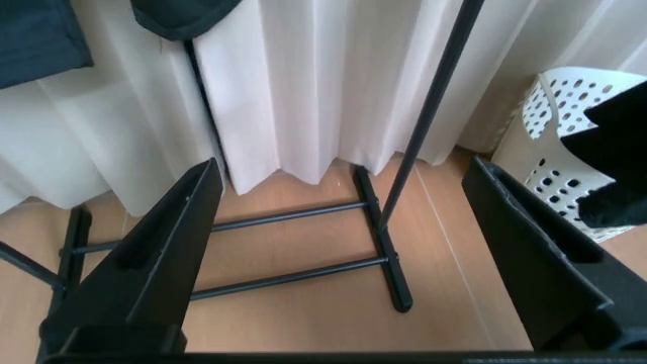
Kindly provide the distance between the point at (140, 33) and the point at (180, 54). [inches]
2.5
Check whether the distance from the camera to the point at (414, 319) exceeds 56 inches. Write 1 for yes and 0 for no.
0
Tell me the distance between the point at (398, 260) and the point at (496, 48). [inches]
20.0
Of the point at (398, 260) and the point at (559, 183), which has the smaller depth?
point at (559, 183)
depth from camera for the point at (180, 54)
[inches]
22.0
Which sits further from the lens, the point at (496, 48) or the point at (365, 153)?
point at (365, 153)
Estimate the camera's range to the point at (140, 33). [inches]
20.6
